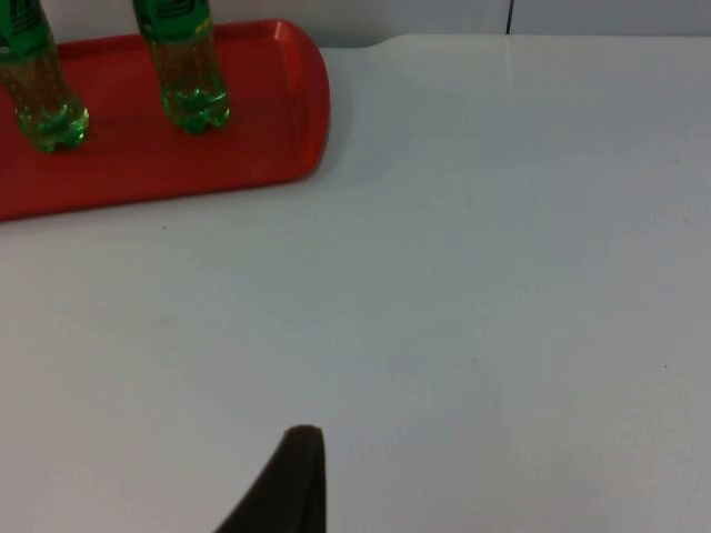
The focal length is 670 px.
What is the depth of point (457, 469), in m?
0.415
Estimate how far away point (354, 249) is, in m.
0.536
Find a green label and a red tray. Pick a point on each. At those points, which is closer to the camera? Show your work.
Green label: pixel (163, 19), depth ~ 54.2 cm
Red tray: pixel (137, 158), depth ~ 61.3 cm
Compare the depths: 54.2 < 61.3
Closer: green label
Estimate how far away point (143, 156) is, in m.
0.615
